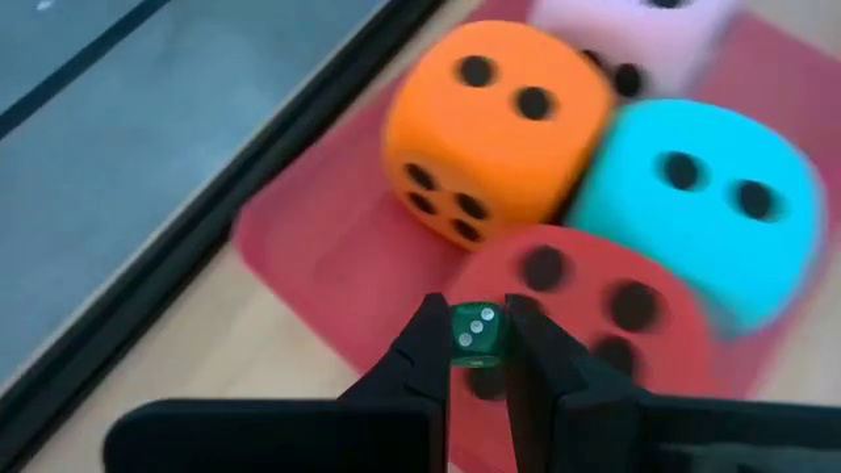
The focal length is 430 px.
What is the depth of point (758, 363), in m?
0.217
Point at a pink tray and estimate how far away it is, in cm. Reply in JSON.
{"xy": [334, 245], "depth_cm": 23.0}
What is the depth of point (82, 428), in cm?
19.4
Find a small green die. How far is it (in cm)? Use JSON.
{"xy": [477, 315], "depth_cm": 9.7}
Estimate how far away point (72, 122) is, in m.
1.074
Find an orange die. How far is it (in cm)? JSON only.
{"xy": [503, 103], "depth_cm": 16.6}
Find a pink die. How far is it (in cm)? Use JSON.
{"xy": [649, 38], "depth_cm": 17.8}
